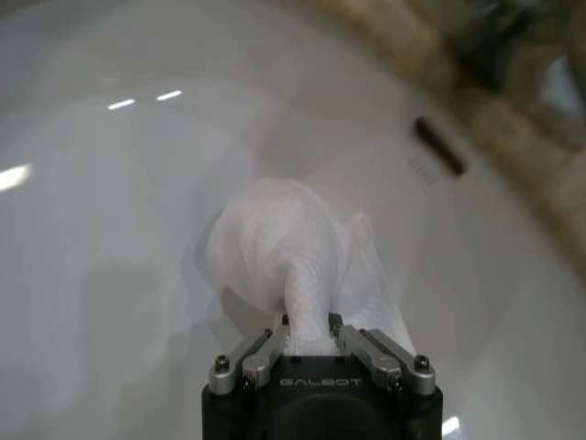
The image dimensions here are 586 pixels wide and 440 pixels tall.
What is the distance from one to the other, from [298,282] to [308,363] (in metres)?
0.043

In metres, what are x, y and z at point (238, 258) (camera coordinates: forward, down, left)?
(0.208, 0.017, 0.040)

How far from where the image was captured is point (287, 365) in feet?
0.465

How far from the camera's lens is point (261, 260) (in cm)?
19.8

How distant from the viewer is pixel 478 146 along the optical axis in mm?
215

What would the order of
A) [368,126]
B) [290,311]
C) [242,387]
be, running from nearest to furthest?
[242,387]
[290,311]
[368,126]

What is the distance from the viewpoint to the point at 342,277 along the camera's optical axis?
213mm

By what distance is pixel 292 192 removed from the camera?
20.7 cm

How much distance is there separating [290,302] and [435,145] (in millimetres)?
152

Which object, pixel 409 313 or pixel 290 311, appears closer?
pixel 290 311

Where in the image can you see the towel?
[282,255]

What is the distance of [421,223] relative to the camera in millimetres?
256

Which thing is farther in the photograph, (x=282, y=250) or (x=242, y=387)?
(x=282, y=250)

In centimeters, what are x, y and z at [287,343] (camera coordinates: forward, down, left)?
(16.0, 4.7, 0.4)

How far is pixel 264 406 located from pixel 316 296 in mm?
66

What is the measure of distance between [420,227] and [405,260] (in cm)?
2.5

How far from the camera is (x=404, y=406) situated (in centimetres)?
11.6

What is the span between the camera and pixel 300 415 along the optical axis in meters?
0.112
